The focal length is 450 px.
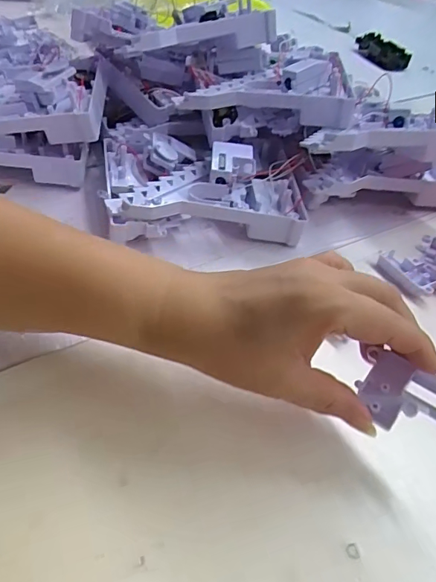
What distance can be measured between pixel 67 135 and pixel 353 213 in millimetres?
271

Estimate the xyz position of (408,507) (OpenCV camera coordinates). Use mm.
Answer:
(99, 113, 235)

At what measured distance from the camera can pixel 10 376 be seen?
272mm

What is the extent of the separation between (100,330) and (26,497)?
90 millimetres

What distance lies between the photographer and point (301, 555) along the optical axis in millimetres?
216

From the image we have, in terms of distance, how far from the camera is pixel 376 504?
9.23 inches

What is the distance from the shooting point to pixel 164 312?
0.22 m

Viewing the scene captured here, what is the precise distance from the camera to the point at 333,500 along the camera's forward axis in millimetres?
234

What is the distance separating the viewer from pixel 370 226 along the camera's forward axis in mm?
434

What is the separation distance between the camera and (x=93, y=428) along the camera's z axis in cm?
25.3

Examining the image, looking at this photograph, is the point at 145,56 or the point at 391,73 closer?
the point at 145,56

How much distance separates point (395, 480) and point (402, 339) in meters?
0.09

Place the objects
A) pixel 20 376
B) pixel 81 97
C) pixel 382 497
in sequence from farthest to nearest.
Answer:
pixel 81 97 > pixel 20 376 > pixel 382 497

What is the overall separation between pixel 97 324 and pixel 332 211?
27.2 centimetres

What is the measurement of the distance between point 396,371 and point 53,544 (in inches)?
7.35

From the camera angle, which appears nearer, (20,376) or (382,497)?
(382,497)

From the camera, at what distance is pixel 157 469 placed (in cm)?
24.1

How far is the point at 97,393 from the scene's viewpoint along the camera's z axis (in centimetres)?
26.9

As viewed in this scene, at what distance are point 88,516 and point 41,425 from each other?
0.06 metres

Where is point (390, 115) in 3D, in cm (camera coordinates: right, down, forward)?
(15.1, -15.3, 39.5)

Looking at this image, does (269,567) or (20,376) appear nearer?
(269,567)

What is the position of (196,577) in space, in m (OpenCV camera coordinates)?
(-0.010, 0.130, 0.205)

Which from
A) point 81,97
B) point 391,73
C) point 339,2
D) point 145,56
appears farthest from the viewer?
point 339,2
